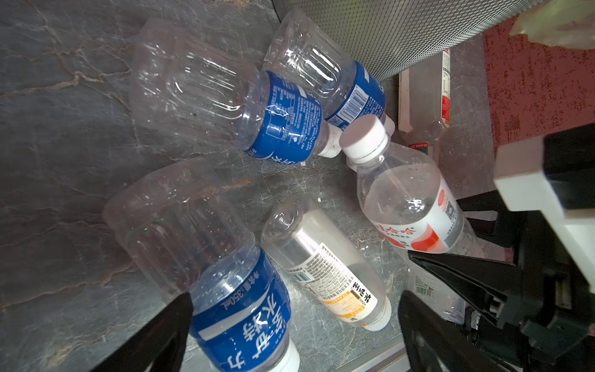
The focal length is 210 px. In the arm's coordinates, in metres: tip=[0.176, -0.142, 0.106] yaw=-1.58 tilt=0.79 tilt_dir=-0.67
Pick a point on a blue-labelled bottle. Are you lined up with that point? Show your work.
Blue-labelled bottle: at (238, 309)
Going straight down, the gripper lands at: (259, 281)
Error right in the image ≈ -0.013 m
Error up in the image ≈ -0.011 m
Image right, in the arm's axes = (cos(yaw), sin(yaw)) = (cos(-1.58), sin(-1.58)) = (-0.009, -1.000)
Image up, in the arm's axes = (-sin(yaw), cos(yaw)) = (1.000, -0.009)
Move = error right × image right + error up × image up = -0.013 × (-0.009, -1.000) + (-0.011) × (1.000, -0.009) = (-0.011, 0.013) m
Goal = tip + move = (0.176, -0.142) + (-0.011, 0.013) = (0.165, -0.129) m
Length of the move = √((-0.011)² + 0.013²) = 0.017 m
Lined up (within 0.02 m)? 0.017 < 0.02, so yes
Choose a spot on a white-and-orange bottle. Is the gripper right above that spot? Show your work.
White-and-orange bottle: at (324, 273)
Going straight down, the gripper lands at: (259, 281)
Error right in the image ≈ 0.059 m
Error up in the image ≈ -0.005 m, after correcting for the viewing angle (in raw pixels, the point is above the landing spot)
Image right, in the arm's axes = (cos(yaw), sin(yaw)) = (cos(-1.58), sin(-1.58)) = (-0.009, -1.000)
Image up, in the arm's axes = (-sin(yaw), cos(yaw)) = (1.000, -0.009)
Move = error right × image right + error up × image up = 0.059 × (-0.009, -1.000) + (-0.005) × (1.000, -0.009) = (-0.006, -0.059) m
Goal = tip + move = (0.176, -0.142) + (-0.006, -0.059) = (0.170, -0.201) m
Length of the move = √((-0.006)² + (-0.059)²) = 0.059 m
Lined up (within 0.02 m)? 0.059 ≥ 0.02, so no
